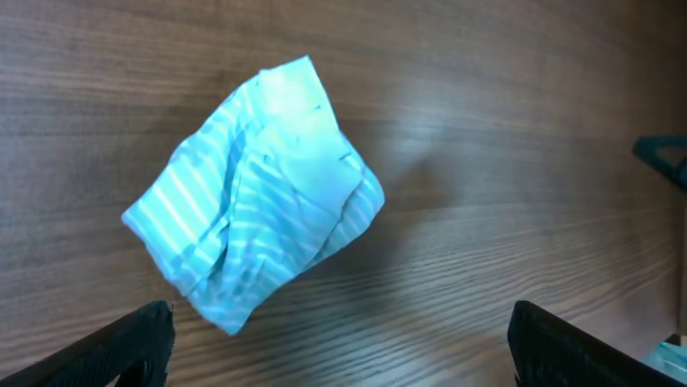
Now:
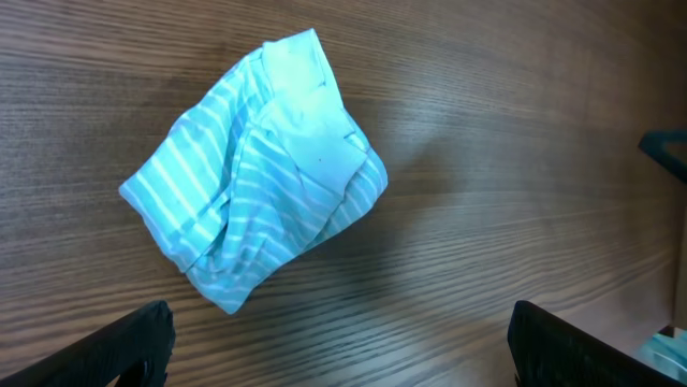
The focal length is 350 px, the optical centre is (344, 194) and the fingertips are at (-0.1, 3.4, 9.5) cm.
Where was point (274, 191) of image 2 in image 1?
[272, 214]
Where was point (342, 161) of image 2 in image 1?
[339, 182]
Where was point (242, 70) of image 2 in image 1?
[239, 97]
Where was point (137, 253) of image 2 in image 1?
[140, 277]
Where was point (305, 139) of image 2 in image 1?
[302, 162]
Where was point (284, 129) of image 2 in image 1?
[281, 153]
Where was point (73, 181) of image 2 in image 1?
[77, 209]
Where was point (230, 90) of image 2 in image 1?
[228, 117]
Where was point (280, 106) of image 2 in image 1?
[277, 131]
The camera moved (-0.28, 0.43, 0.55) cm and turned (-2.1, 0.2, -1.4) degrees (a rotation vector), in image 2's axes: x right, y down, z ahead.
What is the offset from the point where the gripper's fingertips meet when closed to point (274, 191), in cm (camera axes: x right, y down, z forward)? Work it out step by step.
Match in image 1: (272, 214)
Lens distortion: small
With the camera's turn undone = (272, 214) rotated by (2.1, -0.2, 1.4) degrees = (271, 199)
Shift in y = 199 - 191 = 8 px, too small to triangulate
Estimated depth ≈ 20.3 cm
Right of the camera = (x - centre x) × depth / focal length = (274 - 344) × 20.3 / 350 = -4.1 cm
Down from the camera = (y - centre y) × depth / focal length = (191 - 194) × 20.3 / 350 = -0.2 cm
Offset = (right, down, depth) - fingertips = (-4.1, -0.2, 20.3) - (-0.1, 3.4, 9.5) = (-4.0, -3.6, 10.8) cm
Between the fingers? no
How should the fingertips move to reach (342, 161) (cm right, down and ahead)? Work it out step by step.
Match in image 1: (339, 182)
Lens distortion: small
With the camera's turn undone = (339, 182) rotated by (2.1, -0.2, 1.4) degrees = (338, 169)
Shift in y = 169 - 161 = 8 px, too small to triangulate
Estimated depth ≈ 21.9 cm
Right of the camera = (x - centre x) × depth / focal length = (342 - 344) × 21.9 / 350 = -0.1 cm
Down from the camera = (y - centre y) × depth / focal length = (161 - 194) × 21.9 / 350 = -2.1 cm
Offset = (right, down, depth) - fingertips = (-0.1, -2.1, 21.9) - (-0.1, 3.4, 9.5) = (0.0, -5.5, 12.4) cm
Between the fingers? no
